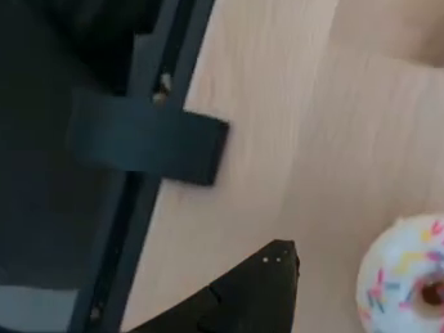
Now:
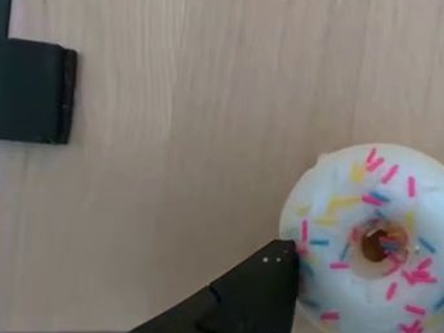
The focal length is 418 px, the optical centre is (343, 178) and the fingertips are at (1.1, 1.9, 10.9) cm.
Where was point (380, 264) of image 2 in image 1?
[436, 307]
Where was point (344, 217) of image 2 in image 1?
[411, 268]
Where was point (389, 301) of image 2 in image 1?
out of view
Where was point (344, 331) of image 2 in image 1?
out of view
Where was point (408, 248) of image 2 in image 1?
out of view
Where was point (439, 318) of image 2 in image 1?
out of view
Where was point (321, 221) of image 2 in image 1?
[393, 270]
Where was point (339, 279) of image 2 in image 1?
[404, 316]
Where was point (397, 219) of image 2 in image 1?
out of view
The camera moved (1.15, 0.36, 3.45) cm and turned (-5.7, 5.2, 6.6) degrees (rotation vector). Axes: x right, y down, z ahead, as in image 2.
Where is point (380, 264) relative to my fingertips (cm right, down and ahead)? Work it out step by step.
In image 1: (436, 307)
Lens distortion: small
With the camera's turn undone = (436, 307) rotated by (5.7, -5.2, -6.6) degrees = (406, 252)
Disparity in x = 406 - 380 = 26 px
Pixels from centre = 406 - 343 = 63 px
Depth = (focal length * move right - pixels from centre * move ahead) / disparity = (418 * 1.15 - 63 * 3.45) / 26 = (480.7 - 217.35) / 26 = 263.35 / 26 = 10.1 cm
Right of the camera = (x - centre x) * depth / focal length = (380 - 343) * 10.1 / 418 = 0.9 cm
Down from the camera = (y - centre y) * depth / focal length = (264 - 178) * 10.1 / 418 = 2.1 cm
From the fingertips = (right, down, depth) - fingertips = (0.9, 2.1, 10.1) - (1.1, 1.9, 10.9) = (-0.2, 0.2, -0.8) cm
Between the fingers? yes
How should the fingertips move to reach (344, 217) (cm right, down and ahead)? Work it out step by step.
In image 1: (411, 268)
Lens distortion: small
With the camera's turn undone = (411, 268) rotated by (5.7, -5.2, -6.6) degrees = (379, 219)
Disparity in x = 379 - 344 = 35 px
Pixels from centre = 379 - 343 = 36 px
Depth = (focal length * move right - pixels from centre * move ahead) / disparity = (418 * 1.15 - 36 * 3.45) / 35 = (480.7 - 124.2) / 35 = 356.5 / 35 = 10.2 cm
Right of the camera = (x - centre x) * depth / focal length = (344 - 343) * 10.2 / 418 = 0.0 cm
Down from the camera = (y - centre y) * depth / focal length = (217 - 178) * 10.2 / 418 = 1.0 cm
From the fingertips = (right, down, depth) - fingertips = (0.0, 1.0, 10.2) - (1.1, 1.9, 10.9) = (-1.1, -0.9, -0.7) cm
Between the fingers? maybe
